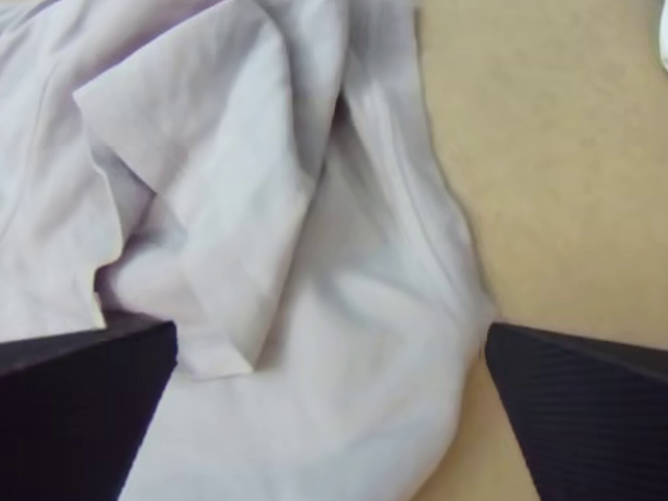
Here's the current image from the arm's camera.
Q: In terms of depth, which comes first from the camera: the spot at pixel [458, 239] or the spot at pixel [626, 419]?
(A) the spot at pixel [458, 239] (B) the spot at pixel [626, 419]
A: (B) the spot at pixel [626, 419]
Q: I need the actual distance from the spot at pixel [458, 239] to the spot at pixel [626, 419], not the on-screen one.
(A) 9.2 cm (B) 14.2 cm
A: (B) 14.2 cm
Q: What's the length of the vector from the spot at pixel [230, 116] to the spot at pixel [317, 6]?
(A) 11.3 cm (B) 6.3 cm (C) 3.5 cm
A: (B) 6.3 cm
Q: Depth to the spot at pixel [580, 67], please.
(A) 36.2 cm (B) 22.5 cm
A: (B) 22.5 cm
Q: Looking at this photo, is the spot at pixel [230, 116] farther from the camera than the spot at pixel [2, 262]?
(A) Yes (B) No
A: (B) No
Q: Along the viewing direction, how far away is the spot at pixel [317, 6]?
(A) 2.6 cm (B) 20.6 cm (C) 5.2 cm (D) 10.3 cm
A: (B) 20.6 cm
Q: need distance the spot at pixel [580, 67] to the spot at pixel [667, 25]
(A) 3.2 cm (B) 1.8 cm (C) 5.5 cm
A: (C) 5.5 cm
